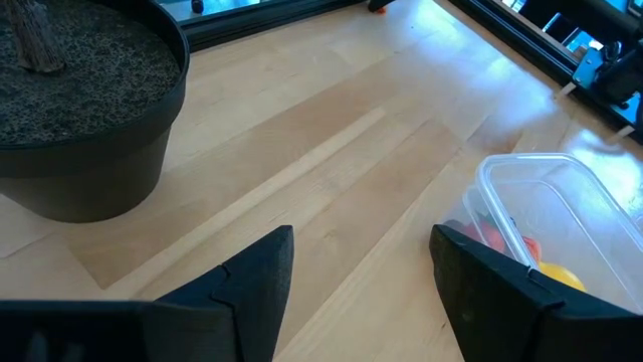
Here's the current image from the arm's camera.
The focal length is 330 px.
### Distance of the black pot at pixel (78, 180) from the gripper fingertips, in inches? Roughly is fine.
Approximately 5 in

